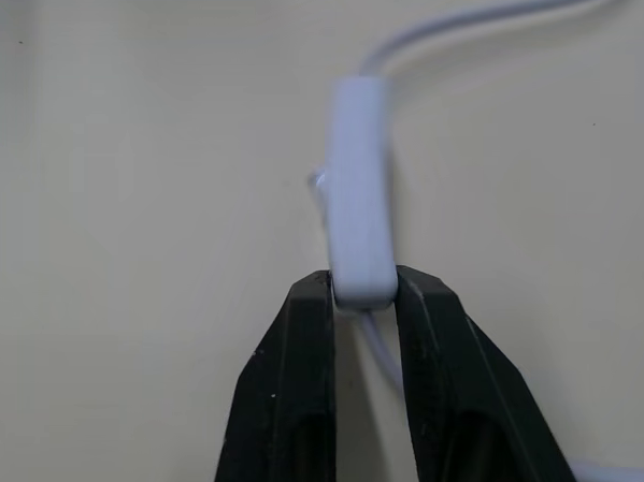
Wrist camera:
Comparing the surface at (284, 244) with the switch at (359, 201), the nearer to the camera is the switch at (359, 201).
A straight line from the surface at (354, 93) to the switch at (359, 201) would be 3 centimeters long.
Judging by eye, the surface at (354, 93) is 11 centimeters from the camera.
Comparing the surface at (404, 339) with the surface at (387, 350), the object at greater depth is the surface at (387, 350).
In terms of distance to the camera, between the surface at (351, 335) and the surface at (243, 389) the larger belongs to the surface at (351, 335).
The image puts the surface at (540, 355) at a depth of 10 centimeters.
